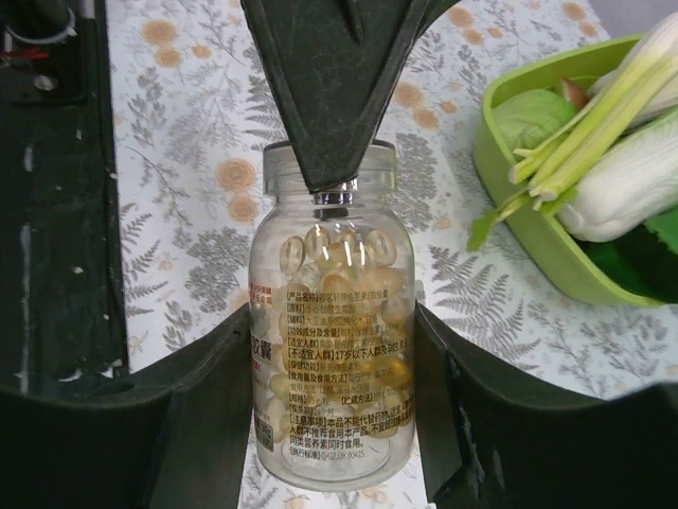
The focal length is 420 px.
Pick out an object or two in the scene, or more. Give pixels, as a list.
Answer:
- clear pill bottle (332, 350)
- green tray (530, 212)

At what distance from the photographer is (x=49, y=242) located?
37.3cm

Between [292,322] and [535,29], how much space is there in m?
0.679

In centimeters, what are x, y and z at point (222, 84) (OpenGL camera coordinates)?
(-13.3, 19.9, -47.1)

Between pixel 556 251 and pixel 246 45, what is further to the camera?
pixel 246 45

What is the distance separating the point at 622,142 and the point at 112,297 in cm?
47.4

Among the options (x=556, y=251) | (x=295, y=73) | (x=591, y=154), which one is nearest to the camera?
(x=295, y=73)

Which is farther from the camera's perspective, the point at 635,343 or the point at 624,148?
the point at 635,343

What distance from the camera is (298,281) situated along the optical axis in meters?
0.108

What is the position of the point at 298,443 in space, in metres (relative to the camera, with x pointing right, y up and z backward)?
(-0.011, -0.049, -0.111)

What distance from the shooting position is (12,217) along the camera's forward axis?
37.5 centimetres

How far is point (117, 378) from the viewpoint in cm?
34.2

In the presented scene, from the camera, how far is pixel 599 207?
0.342m

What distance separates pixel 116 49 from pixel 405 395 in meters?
0.521

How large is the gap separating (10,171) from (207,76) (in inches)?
8.65

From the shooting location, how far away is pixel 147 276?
0.376 meters

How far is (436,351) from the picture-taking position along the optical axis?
0.338ft

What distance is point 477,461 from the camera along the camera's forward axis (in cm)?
7.3
